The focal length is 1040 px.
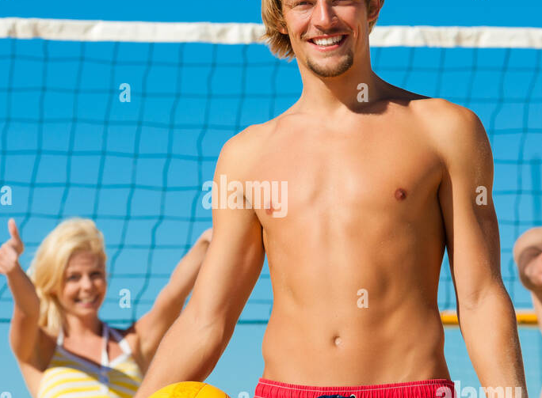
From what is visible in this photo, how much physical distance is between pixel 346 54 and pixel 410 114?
227mm

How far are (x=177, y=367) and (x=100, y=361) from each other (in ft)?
8.55

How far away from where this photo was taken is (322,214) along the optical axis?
268 cm

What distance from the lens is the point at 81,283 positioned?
5.40 m

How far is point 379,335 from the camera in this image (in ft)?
8.50

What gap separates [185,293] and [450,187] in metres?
2.68

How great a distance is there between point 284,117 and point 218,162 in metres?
0.22

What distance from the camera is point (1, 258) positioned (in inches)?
208

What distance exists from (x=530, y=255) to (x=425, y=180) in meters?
2.55

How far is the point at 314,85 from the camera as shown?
9.28ft

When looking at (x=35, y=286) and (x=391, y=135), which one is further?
(x=35, y=286)

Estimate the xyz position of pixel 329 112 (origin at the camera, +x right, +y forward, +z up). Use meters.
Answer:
(0.16, 2.80, 0.23)

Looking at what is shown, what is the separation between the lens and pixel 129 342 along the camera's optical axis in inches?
210

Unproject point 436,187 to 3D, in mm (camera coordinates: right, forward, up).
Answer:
(420, 2670, 30)

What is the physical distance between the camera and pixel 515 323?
2.59 m

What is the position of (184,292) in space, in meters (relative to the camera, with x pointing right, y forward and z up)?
(-0.43, 5.15, -0.46)

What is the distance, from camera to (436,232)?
269 cm

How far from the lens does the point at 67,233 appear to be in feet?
17.9

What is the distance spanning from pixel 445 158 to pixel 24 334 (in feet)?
10.8

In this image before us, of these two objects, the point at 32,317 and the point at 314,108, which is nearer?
the point at 314,108
